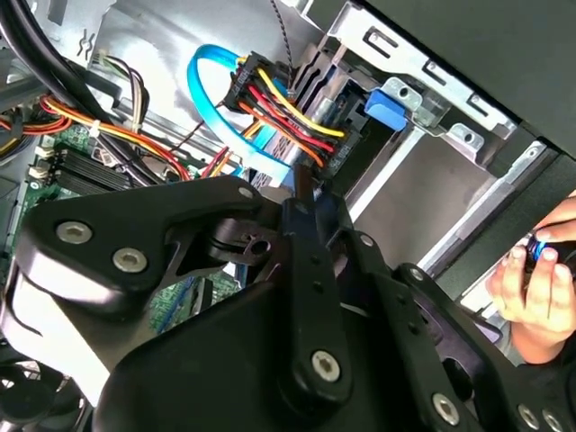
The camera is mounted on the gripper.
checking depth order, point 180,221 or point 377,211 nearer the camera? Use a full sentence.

Of point 377,211 and point 180,221, the one nearer the lens is point 180,221.

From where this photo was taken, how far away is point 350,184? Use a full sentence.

In this image, the depth of point 350,184 is roughly 161 mm.

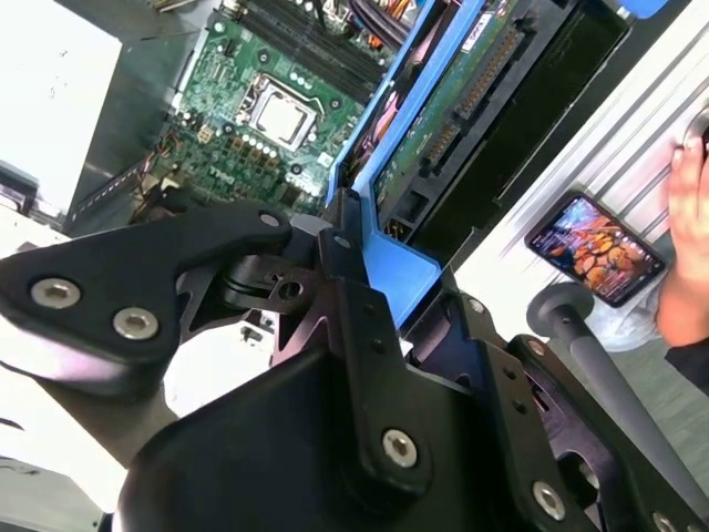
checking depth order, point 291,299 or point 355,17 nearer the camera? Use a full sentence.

Of point 355,17 and point 291,299, the one nearer the lens is point 291,299.

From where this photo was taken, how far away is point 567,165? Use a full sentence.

In this image, the depth of point 567,165 is roughly 454 mm.

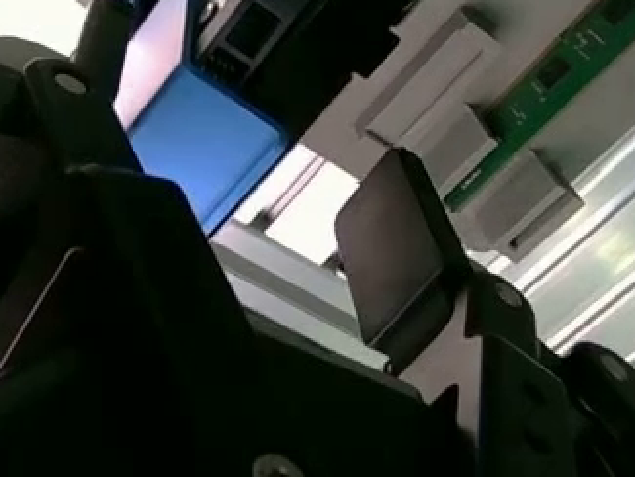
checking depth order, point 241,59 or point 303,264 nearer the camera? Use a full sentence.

Of point 303,264 and point 241,59, the one nearer the lens is point 241,59.

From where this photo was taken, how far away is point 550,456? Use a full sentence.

In this image, the depth of point 550,456 is roughly 91 mm.

